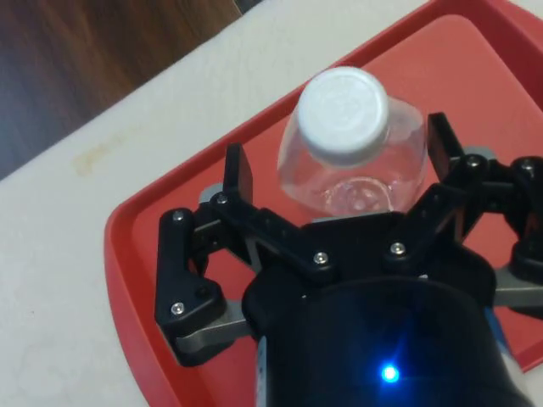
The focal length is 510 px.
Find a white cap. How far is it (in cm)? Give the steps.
Position in the image: (342, 110)
Opposite edges: (342, 67), (342, 165)
Size in pixels = 165 - 67 = 98 px
Real size: about 3.5 cm
Depth = focal length * real size / size in pixels = 510 * 3.5 / 98 = 18.2 cm
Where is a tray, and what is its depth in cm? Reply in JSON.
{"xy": [464, 58], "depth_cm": 39.8}
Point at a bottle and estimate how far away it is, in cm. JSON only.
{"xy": [353, 153], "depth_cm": 17.9}
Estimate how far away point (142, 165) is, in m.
0.440
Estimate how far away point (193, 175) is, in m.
0.426
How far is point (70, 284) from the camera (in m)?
0.438
